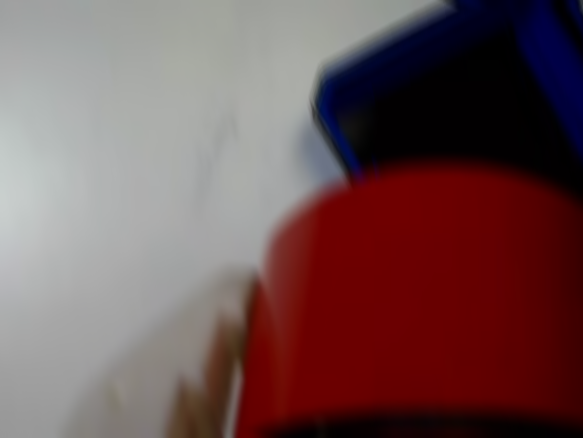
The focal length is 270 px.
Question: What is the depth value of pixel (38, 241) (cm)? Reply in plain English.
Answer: 18.0 cm, roughly.

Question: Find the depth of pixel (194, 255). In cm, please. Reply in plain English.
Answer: Somewhere near 18.5 cm.

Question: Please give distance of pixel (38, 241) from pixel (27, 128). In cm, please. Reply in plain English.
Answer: Around 7.6 cm, point to point.

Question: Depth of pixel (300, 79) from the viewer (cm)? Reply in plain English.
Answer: 18.3 cm or so.

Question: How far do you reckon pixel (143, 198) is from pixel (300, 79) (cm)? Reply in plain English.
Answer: 13.2 cm

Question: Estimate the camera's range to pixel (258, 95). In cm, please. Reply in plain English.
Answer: Approximately 18.3 cm.

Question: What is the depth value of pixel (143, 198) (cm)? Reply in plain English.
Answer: 18.2 cm, roughly.

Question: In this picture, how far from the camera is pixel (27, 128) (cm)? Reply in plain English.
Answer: Somewhere near 18.1 cm.

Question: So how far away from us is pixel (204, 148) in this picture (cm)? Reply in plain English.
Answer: It's 18.3 cm away.

